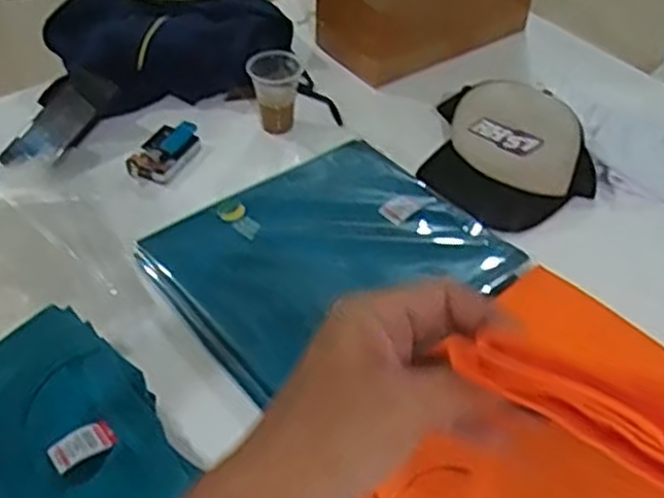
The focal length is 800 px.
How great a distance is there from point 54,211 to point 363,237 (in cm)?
36.6

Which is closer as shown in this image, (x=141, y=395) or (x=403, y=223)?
(x=141, y=395)

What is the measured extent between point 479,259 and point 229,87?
437mm

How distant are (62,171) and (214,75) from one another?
24.7cm

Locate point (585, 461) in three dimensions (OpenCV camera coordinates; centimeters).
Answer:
(20.2, 16.9, 64.0)

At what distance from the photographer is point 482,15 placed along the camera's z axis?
114.8cm

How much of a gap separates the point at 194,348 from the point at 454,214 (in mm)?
335

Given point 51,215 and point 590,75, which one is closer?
point 51,215

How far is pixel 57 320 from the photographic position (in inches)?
27.12

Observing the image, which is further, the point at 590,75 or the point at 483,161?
the point at 590,75

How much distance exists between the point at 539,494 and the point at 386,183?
1.376 ft

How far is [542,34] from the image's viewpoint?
1.112 m

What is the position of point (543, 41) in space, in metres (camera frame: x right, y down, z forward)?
(0.291, -0.286, 1.108)

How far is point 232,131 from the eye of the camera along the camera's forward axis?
1.043 m

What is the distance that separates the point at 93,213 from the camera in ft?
2.983

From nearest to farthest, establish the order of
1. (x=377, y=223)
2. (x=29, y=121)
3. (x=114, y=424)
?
(x=114, y=424) < (x=377, y=223) < (x=29, y=121)

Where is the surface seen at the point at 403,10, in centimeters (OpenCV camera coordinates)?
(9.5, -31.9, 107.3)

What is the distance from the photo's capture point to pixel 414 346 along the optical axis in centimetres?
33.8

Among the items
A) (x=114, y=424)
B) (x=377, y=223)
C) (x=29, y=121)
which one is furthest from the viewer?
(x=29, y=121)

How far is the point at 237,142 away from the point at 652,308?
53.7 centimetres

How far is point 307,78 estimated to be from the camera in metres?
1.118

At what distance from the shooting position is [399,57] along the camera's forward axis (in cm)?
113.8

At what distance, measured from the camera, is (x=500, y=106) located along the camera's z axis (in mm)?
954
